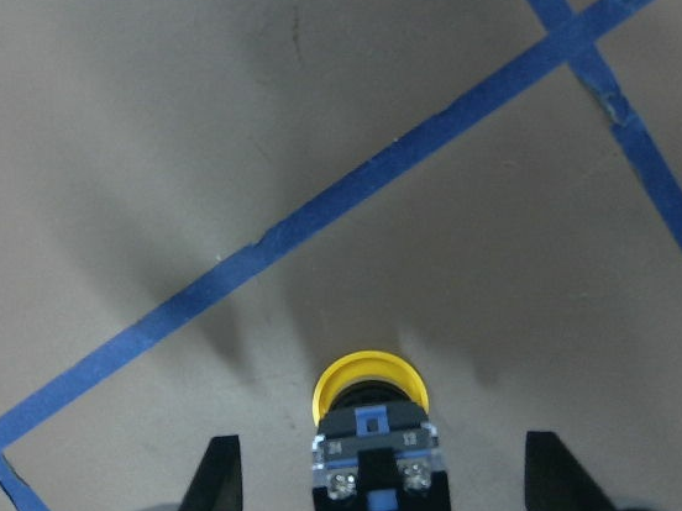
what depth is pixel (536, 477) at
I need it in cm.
14.3 centimeters
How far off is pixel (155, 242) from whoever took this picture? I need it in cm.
18.9 centimeters
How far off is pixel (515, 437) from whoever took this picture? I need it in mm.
202 millimeters
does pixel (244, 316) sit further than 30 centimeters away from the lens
No
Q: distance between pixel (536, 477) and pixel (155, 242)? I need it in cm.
13.4 centimeters
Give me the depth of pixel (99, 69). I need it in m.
0.180 meters
